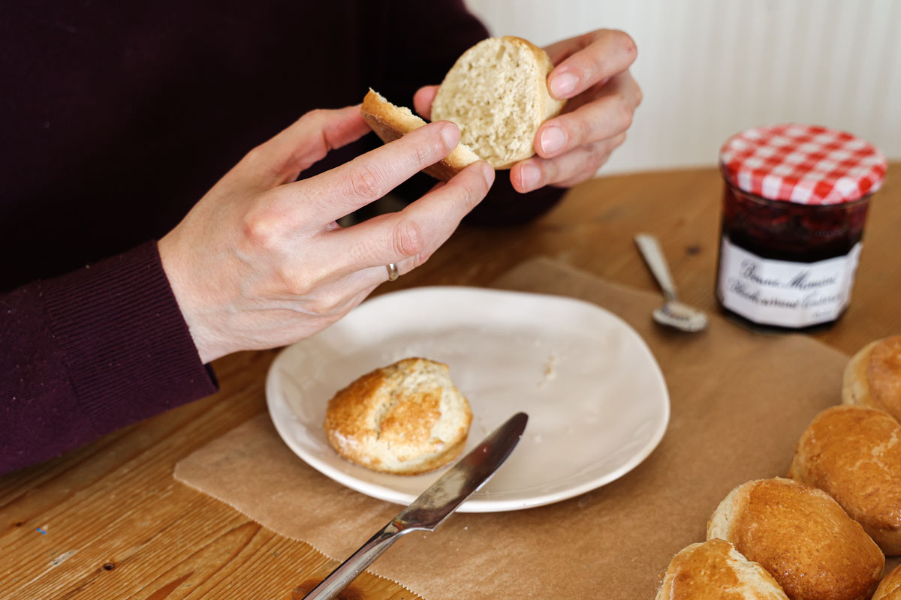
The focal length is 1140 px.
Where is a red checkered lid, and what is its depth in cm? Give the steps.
Pixel: (803, 163)
Edge pixels: (720, 157), (884, 171)
Size in pixels = sqrt((884 - 720)^2 + (171 - 157)^2) = 165 px
True size ≈ 8.2 cm
Distance = focal length * true size / size in pixels = 1140 * 8.2 / 165 = 56.7 cm
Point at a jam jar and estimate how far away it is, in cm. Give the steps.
Pixel: (794, 223)
Edge pixels: (770, 328), (814, 126)
Size in pixels = sqrt((814 - 770)^2 + (328 - 126)^2) = 207 px
True size ≈ 10.3 cm
Distance = focal length * true size / size in pixels = 1140 * 10.3 / 207 = 56.7 cm
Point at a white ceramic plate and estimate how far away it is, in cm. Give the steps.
Pixel: (498, 382)
Edge pixels: (269, 373), (668, 400)
Size in pixels = sqrt((668 - 269)^2 + (400 - 373)^2) = 400 px
True size ≈ 19.8 cm
Distance = focal length * true size / size in pixels = 1140 * 19.8 / 400 = 56.4 cm
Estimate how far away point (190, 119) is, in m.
0.65
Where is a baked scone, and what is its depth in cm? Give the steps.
Pixel: (399, 418)
Edge pixels: (325, 428), (469, 410)
Size in pixels = sqrt((469 - 325)^2 + (428 - 410)^2) = 145 px
True size ≈ 6.5 cm
Distance = focal length * true size / size in pixels = 1140 * 6.5 / 145 = 51.1 cm
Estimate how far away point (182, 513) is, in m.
0.49
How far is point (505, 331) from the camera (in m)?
0.60
